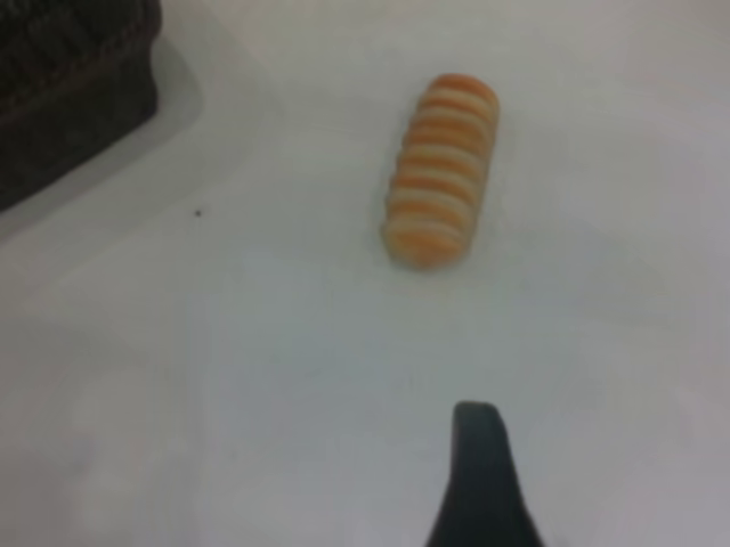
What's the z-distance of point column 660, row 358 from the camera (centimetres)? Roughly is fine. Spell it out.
forty-five centimetres
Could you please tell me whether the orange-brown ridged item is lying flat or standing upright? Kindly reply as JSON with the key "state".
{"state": "lying flat"}
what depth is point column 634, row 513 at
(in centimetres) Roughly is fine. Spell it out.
forty-one centimetres
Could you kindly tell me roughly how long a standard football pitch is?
About 105 metres
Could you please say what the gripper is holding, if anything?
Nothing that can be seen
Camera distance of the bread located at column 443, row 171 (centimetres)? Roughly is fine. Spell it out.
forty-six centimetres
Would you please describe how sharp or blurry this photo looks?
The photo looks rather soft and blurry, with little fine detail.
